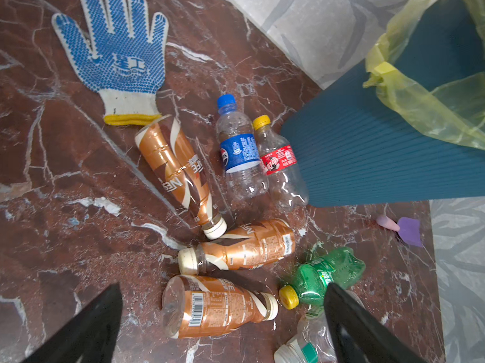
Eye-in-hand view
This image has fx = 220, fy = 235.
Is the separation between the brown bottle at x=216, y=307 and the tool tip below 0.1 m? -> No
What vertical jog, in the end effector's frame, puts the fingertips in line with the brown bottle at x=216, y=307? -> 0.142 m down
